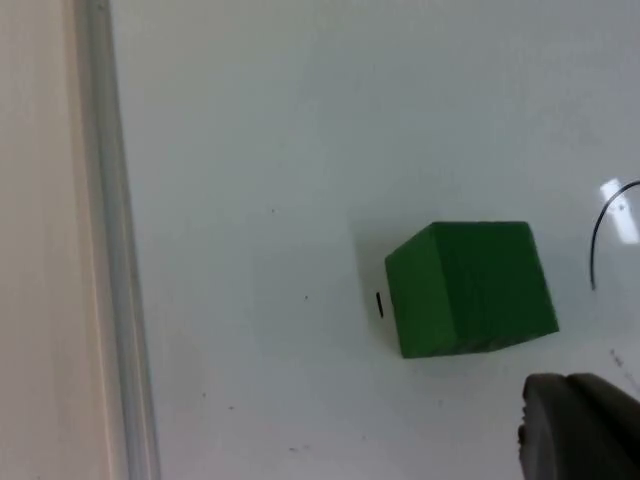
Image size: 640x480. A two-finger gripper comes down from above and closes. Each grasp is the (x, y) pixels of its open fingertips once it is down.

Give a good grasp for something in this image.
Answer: [[423, 214], [487, 389]]

